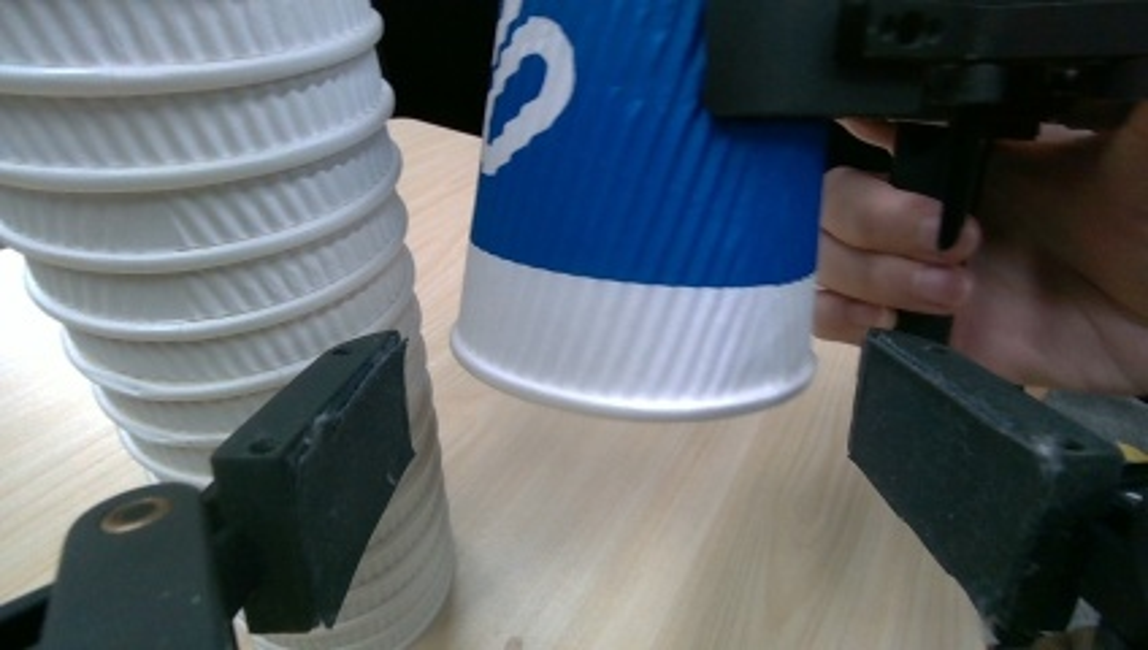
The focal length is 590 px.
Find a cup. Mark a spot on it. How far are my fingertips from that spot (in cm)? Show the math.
Where the fingertips would meet: pixel (627, 358), depth ≈ 11.2 cm
Cup: pixel (634, 318), depth ≈ 9.7 cm
Forward = object depth - fingertip depth = 9.7 - 11.2 = -1.5 cm
Right of the fingertips ≈ 0.0 cm
Down from the fingertips ≈ -0.8 cm
Straight-line distance = sqrt(forward^2 + right^2 + down^2) = sqrt((-1.5)^2 + 0.0^2 + (-0.8)^2) = 1.7 cm
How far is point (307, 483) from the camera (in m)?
0.065
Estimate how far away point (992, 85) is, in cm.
9.6
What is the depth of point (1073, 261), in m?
0.168
